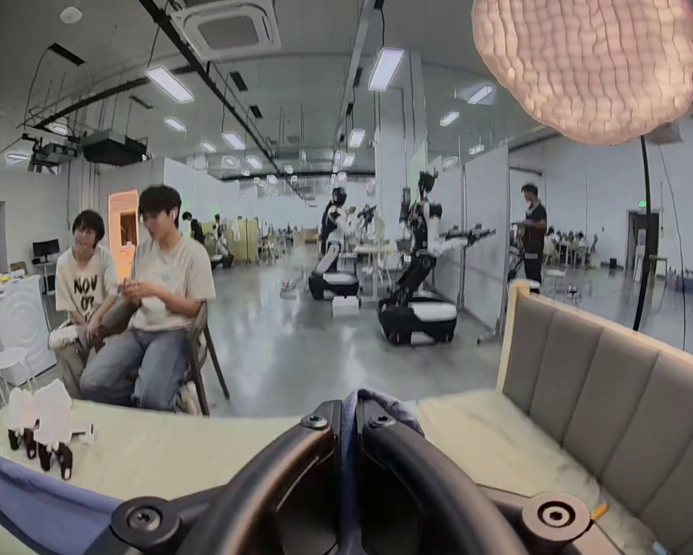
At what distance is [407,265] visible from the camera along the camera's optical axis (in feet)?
8.177

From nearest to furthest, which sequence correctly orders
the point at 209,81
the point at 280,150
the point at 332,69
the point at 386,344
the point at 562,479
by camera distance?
the point at 562,479 → the point at 386,344 → the point at 209,81 → the point at 332,69 → the point at 280,150

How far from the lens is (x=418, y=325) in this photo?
228.9 centimetres

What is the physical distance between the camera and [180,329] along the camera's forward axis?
46.16 inches

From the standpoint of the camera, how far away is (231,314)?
3.457m

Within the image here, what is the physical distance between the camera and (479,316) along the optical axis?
9.170 ft

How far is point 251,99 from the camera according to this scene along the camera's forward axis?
232.18 inches

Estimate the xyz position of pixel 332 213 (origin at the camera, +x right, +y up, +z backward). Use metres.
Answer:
(-0.203, 0.889, -3.869)

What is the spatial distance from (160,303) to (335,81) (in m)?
6.424

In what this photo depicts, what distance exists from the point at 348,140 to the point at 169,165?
14.731 ft

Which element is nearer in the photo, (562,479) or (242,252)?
(562,479)

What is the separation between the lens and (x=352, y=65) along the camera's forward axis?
14.067 feet

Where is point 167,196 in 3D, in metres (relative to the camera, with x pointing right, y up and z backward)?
(-0.834, 0.375, -1.121)

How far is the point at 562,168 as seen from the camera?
204.52 inches

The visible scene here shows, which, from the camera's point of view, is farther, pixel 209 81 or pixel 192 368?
pixel 209 81

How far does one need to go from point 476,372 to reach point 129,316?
2.241 meters

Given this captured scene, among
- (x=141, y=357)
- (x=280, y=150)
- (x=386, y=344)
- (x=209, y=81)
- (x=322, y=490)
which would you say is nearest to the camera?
(x=322, y=490)

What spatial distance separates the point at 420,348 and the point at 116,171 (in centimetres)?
771.2

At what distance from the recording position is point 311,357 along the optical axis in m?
2.280

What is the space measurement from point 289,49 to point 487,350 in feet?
21.118

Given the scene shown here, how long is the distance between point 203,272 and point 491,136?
25.419ft

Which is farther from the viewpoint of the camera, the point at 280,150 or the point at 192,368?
the point at 280,150

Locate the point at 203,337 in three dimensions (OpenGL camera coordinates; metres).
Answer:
(-0.762, -0.316, -1.374)
